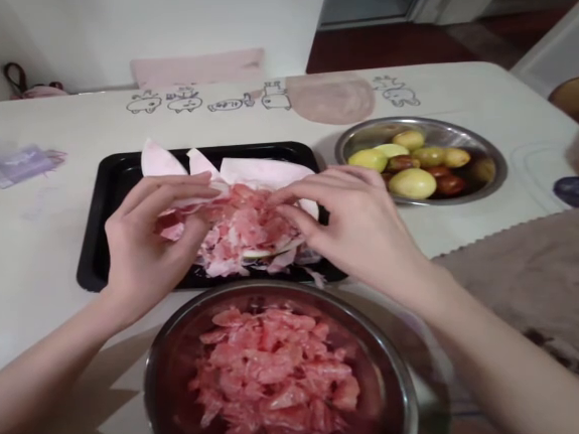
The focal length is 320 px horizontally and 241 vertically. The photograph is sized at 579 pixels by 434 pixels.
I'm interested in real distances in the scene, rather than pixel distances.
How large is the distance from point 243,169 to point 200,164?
0.066 metres

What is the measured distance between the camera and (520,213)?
51.7cm

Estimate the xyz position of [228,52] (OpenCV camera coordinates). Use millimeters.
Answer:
(-190, -692, 974)

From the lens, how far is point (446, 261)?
0.453 meters

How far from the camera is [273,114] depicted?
59.1cm

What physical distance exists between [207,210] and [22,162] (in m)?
0.419

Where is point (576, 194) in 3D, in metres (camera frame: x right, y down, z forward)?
(0.372, -0.043, 0.556)

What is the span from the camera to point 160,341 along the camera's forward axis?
27.1 centimetres

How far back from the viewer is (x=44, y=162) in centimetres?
43.7

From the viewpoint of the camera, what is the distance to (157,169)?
0.446 m

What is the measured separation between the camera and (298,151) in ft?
1.613

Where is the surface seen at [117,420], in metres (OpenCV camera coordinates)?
(-0.167, 0.267, 0.283)

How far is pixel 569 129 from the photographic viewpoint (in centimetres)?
64.2

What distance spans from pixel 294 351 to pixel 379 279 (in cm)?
13.9

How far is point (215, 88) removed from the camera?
62.1cm

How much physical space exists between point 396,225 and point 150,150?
0.365 metres
